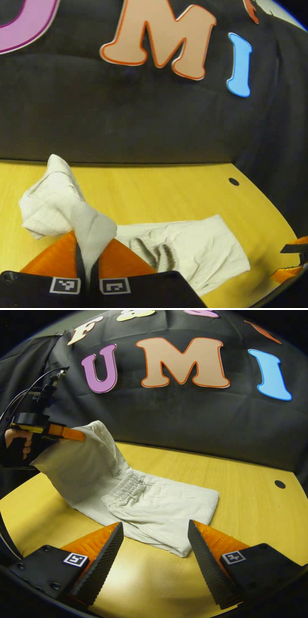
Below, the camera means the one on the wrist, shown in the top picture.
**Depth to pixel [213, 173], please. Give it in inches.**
26.8

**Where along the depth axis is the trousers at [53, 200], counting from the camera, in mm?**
145

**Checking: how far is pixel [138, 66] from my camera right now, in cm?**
36.7

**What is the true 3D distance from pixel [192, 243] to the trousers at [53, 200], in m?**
0.303

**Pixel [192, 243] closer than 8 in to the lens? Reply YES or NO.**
NO

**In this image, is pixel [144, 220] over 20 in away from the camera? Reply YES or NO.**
NO

